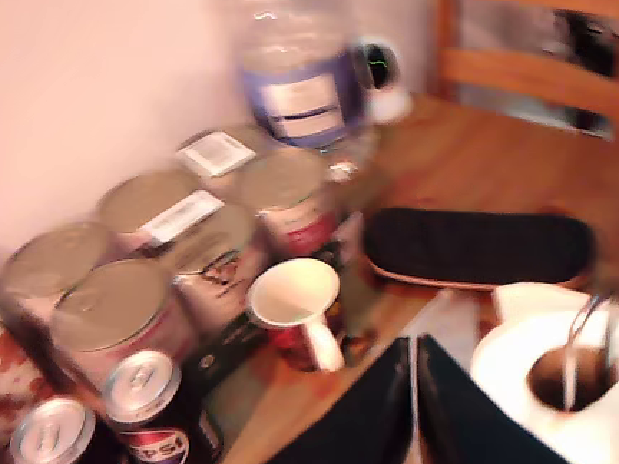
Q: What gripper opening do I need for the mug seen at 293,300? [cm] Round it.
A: Something like 8 centimeters.
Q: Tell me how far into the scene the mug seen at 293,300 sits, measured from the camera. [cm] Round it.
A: Estimated at 62 centimeters.
